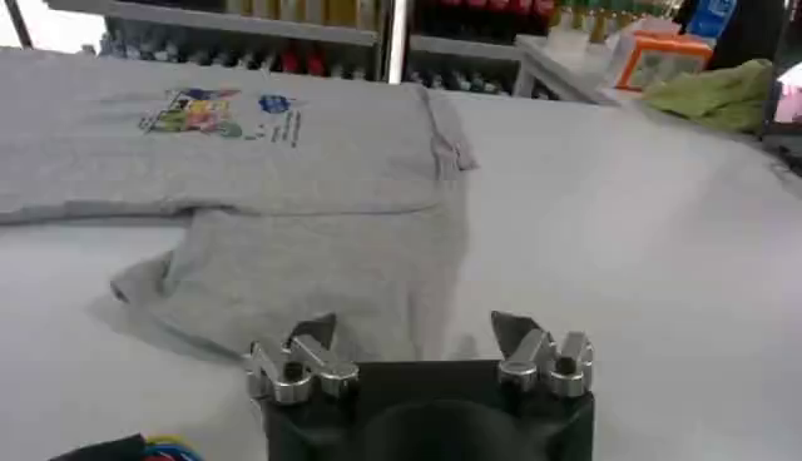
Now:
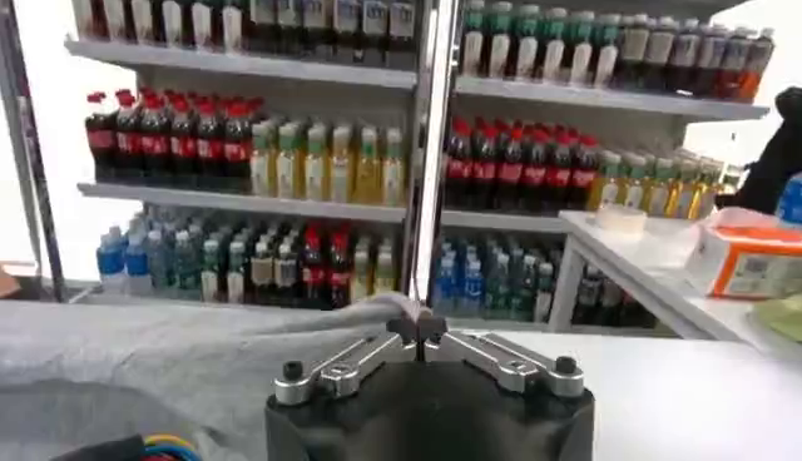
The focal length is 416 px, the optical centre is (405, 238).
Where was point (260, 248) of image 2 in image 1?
[239, 68]
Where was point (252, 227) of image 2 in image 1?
[227, 52]
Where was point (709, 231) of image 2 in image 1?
[626, 34]
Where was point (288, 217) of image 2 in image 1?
[262, 41]
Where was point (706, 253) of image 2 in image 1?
[619, 54]
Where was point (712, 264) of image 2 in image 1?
[621, 61]
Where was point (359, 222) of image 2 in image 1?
[332, 47]
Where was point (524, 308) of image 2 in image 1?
hidden
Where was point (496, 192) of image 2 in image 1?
[463, 17]
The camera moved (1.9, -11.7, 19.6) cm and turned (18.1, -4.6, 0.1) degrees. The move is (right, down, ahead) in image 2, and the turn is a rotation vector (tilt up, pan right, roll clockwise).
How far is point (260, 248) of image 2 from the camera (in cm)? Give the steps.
In image 1: (239, 68)
Lens distortion: small
Without the rotation = (239, 68) rotated by (-18.1, 4.6, -0.1) degrees = (287, 211)
Disparity in y = 211 - 248 = -37 px
Pixels from centre = 211 - 238 = -27 px
Depth = (focal length * move down - pixels from centre * move ahead) / disparity = (416 * (-11.7) - (-27) * 19.6) / (-37) = (-4867.2 - (-529.2)) / (-37) = -4338 / (-37) = 117.2 cm
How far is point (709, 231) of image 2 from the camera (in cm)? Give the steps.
In image 1: (626, 34)
Lens distortion: small
Without the rotation = (626, 34) rotated by (-18.1, 4.6, -0.1) degrees = (646, 174)
Disparity in x = 646 - 709 = -63 px
Pixels from centre = 646 - 405 = 241 px
Depth = (focal length * move right - pixels from centre * move ahead) / disparity = (416 * 1.9 - 241 * 19.6) / (-63) = (790.4 - 4723.6) / (-63) = -3933.2 / (-63) = 62.4 cm
